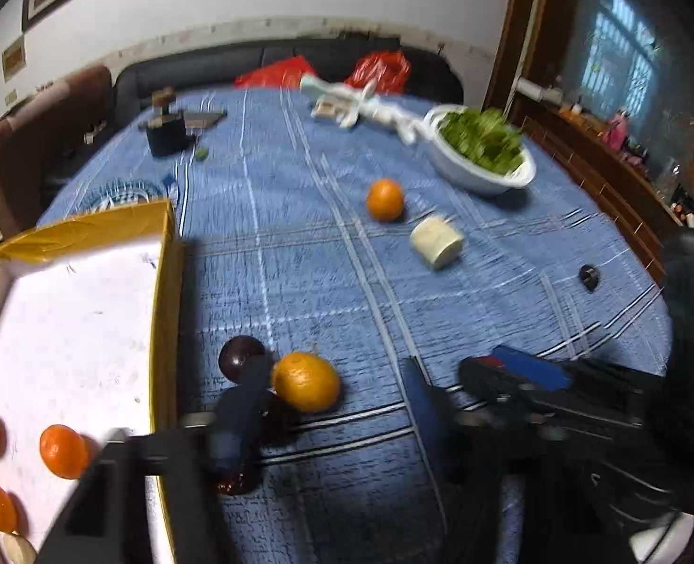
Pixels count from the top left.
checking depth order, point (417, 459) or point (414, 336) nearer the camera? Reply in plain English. Weighing point (417, 459) against point (414, 336) for camera distance, the nearer is point (417, 459).
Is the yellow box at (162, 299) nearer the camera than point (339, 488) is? no
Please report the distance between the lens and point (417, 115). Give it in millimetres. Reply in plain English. Point (417, 115) has a depth from the camera of 459 millimetres.
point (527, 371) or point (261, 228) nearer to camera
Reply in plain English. Of point (527, 371) and point (261, 228), the camera is closer to point (527, 371).
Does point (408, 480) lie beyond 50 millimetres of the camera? yes
